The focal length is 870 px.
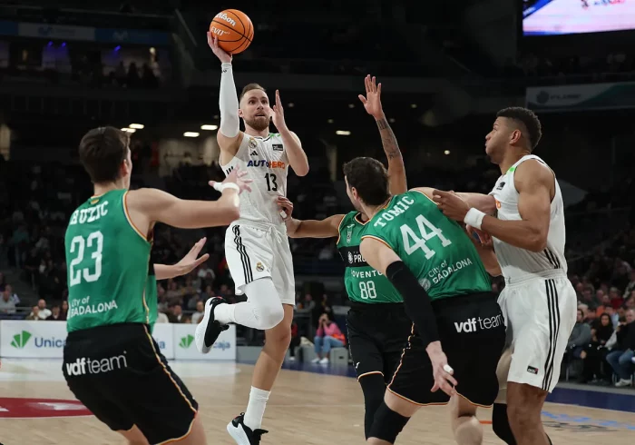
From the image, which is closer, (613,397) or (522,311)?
(522,311)

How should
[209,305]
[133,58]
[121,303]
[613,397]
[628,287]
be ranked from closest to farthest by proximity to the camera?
[121,303] < [209,305] < [613,397] < [628,287] < [133,58]

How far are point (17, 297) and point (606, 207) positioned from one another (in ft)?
55.6

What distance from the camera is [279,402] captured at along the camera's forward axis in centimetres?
1114

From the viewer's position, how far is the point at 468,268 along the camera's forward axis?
4.76 meters

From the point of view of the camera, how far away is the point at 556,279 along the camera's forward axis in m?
4.88

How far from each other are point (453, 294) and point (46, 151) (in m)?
30.1

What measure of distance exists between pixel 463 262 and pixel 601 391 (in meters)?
9.64

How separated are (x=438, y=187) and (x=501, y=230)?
2533 cm

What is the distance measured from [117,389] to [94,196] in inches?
36.6

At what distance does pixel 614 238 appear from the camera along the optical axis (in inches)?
944

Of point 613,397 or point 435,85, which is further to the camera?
point 435,85

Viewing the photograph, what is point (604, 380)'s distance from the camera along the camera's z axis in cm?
1460

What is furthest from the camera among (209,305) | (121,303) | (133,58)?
(133,58)

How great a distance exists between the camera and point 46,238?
24844mm

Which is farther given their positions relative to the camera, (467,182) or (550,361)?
(467,182)

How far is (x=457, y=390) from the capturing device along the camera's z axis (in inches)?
187

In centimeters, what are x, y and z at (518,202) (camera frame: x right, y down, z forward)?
(113, -11, 487)

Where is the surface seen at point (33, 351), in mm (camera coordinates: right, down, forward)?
(-6007, 2730, 18359)

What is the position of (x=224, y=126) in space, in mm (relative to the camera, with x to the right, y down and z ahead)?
(-694, -715, 6492)

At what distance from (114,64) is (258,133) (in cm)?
2669

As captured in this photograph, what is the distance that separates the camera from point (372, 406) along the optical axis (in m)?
5.66

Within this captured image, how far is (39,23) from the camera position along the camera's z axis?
2872 cm
